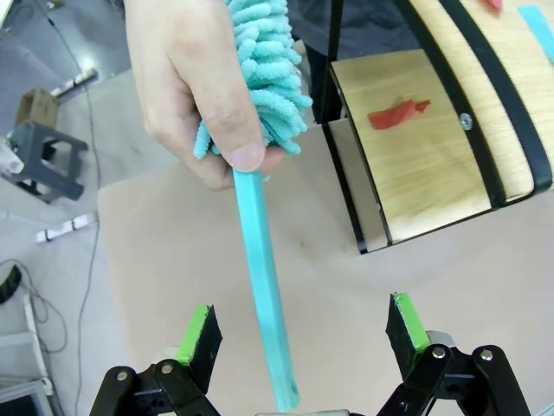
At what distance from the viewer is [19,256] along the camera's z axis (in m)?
1.426

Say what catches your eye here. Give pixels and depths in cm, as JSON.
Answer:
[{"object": "shelf", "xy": [433, 156], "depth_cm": 28.4}, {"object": "counter", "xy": [174, 225], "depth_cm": 45.8}, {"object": "duster", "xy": [264, 287], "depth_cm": 14.8}]

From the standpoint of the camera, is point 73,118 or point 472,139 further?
point 73,118

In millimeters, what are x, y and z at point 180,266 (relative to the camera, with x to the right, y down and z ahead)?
(-148, 79, 445)

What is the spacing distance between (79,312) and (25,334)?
1.426 feet

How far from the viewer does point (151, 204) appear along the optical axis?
0.467 metres

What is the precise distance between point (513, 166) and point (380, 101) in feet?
0.735

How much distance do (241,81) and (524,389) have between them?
2.007 feet

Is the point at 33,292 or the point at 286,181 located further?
the point at 33,292

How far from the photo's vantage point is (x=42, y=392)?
1165mm

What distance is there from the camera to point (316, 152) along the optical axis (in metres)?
0.463

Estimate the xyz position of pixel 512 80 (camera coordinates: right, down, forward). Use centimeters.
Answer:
(10.5, -6.0, 10.5)

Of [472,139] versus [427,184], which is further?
[427,184]

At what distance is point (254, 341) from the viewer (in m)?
0.418

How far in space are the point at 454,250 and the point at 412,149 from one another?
0.219 meters

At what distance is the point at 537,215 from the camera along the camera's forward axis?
0.413 meters

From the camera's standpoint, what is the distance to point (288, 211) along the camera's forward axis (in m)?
0.448

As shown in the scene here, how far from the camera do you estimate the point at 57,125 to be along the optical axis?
1.583m
